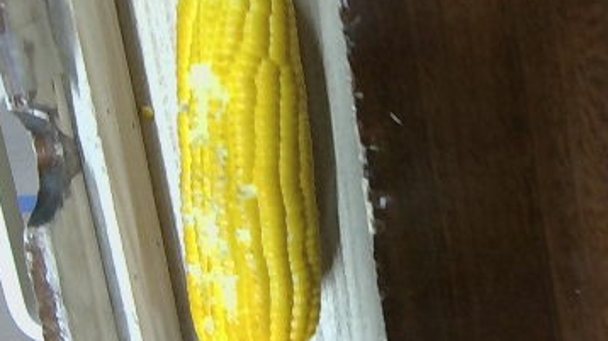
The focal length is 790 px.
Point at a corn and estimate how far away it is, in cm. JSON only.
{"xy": [243, 122], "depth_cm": 27.5}
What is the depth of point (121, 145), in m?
0.302
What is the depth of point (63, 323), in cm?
27.0
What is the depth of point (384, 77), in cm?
23.0
